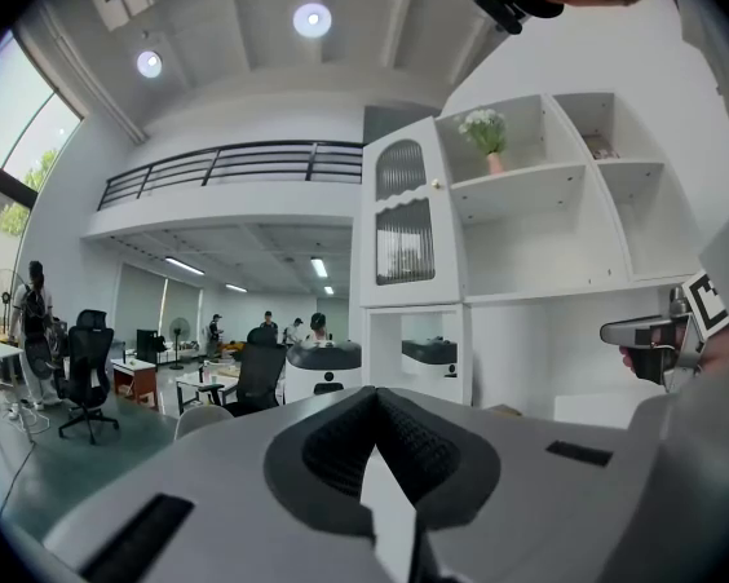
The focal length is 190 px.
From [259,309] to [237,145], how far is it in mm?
3637

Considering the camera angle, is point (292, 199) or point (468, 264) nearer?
point (468, 264)

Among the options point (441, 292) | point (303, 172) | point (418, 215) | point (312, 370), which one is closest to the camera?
point (441, 292)

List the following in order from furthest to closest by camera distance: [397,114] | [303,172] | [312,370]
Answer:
[397,114], [303,172], [312,370]

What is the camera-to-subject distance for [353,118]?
260.9 centimetres

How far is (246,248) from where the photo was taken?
311.3 centimetres

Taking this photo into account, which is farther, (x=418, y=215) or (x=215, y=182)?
(x=215, y=182)

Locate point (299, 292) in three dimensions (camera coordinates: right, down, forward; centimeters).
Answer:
(-157.8, 3.1, 460.1)

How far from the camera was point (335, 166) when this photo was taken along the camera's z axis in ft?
7.606

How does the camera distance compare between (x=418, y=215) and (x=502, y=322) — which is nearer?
(x=418, y=215)

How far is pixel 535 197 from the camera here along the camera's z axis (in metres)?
0.436

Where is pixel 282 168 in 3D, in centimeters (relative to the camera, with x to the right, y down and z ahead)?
(-108.5, -160.6, 221.4)

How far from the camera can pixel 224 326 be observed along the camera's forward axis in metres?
4.476

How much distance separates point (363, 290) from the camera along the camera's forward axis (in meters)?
0.591

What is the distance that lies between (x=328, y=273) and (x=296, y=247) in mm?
955

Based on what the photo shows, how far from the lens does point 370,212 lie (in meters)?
0.617

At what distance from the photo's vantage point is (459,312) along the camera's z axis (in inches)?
17.00

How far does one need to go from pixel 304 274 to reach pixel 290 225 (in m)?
1.631

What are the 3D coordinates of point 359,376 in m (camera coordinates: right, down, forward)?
(-0.028, 0.480, 1.043)

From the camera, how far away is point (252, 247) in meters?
3.061

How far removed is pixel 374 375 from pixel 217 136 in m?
3.919

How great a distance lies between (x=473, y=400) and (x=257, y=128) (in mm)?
4283

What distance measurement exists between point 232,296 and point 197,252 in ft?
5.657
